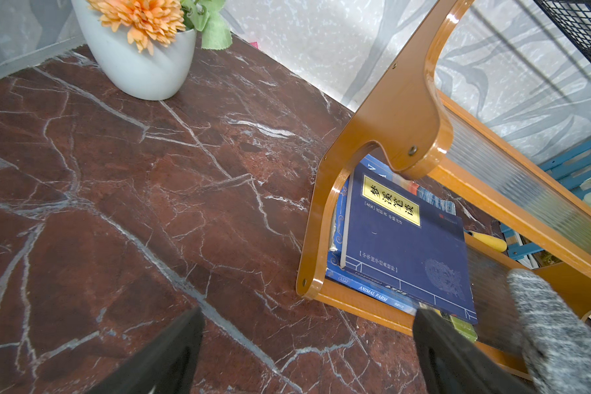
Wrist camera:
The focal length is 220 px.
Question: Relative to the TCP, is the flower pot at pixel (150, 77) off to the right? True or false?
Answer: false

Question: The gripper must shift which way to line up with the grey striped cloth at pixel (568, 344), left or right?
Answer: right

Question: how far do I still have to push forward to be even with the grey striped cloth at pixel (568, 344)
Report lengths in inches. Digits only.
Answer: 3.0

Question: Need depth of the flower pot at pixel (150, 77) from the camera. Report lengths in inches. Digits only.
Answer: 8.7

